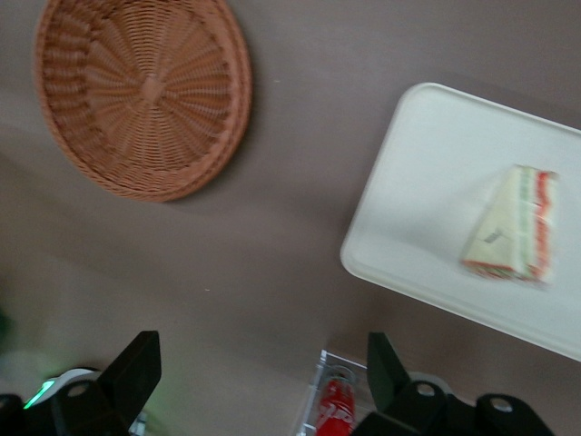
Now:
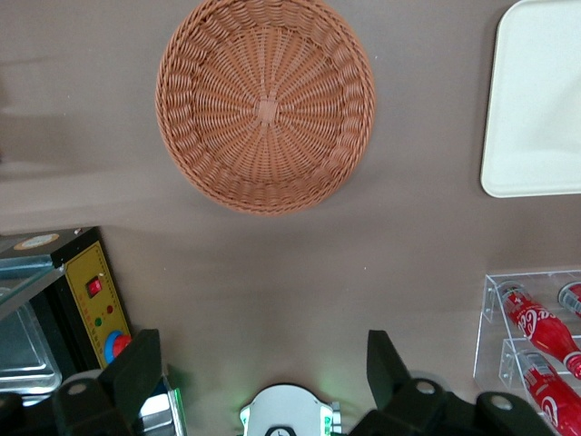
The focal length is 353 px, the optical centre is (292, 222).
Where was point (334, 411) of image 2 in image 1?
[140, 421]
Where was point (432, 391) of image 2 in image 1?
on the gripper
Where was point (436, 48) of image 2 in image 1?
[337, 96]
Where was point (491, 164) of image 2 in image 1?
[358, 239]
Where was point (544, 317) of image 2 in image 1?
[337, 417]
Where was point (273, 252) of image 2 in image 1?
[124, 235]
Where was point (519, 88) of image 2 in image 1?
[408, 172]
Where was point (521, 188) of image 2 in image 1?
[382, 276]
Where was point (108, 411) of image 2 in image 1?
on the gripper
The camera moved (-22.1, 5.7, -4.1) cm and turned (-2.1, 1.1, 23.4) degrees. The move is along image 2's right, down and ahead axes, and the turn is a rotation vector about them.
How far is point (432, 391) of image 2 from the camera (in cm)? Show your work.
In image 1: it moves with the camera, so can't triangulate
Depth by eye ≈ 10.1 cm
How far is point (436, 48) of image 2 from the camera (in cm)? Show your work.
In image 1: (337, 96)
Lens distortion: small
Without the rotation = (337, 96) rotated by (2.1, -1.1, -23.4) degrees = (274, 75)
Shift in x = 274 − 436 = -162 px
Pixels from centre = 274 − 292 = -18 px
Depth = (focal length × move right − pixels from centre × move ahead) ÷ shift = (353 × (-22.1) − (-18) × (-4.1)) ÷ (-162) = (-7801.3 − 73.8) ÷ (-162) = -7875.1 ÷ (-162) = 48.6 cm
